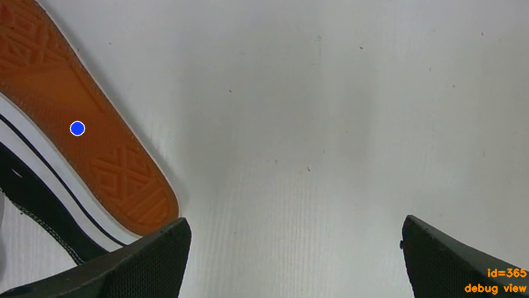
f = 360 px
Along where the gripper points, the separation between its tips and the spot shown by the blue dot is 8 cm.
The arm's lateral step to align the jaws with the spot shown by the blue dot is 13 cm to the left.
